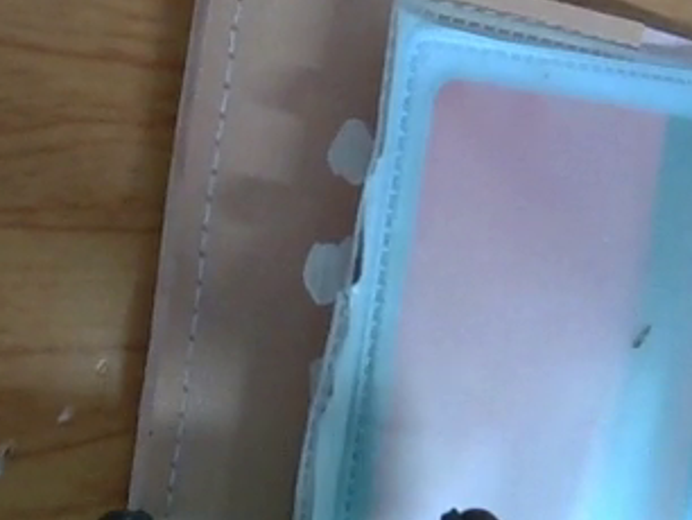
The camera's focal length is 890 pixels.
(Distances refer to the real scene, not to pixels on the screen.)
Operator: What's the as-the-crow-flies distance from the spot at pixel (143, 383) to the spot at pixel (575, 308)?
Robot: Roughly 5.4 centimetres.
Operator: Give me the range from the camera to the spot at pixel (575, 308).
Robot: Roughly 11.3 centimetres.
Operator: Find the depth of the spot at pixel (143, 383).
Robot: Roughly 9.8 centimetres.
Operator: Estimate how far from the lens the spot at pixel (243, 16) is.
Robot: Roughly 9.1 centimetres.
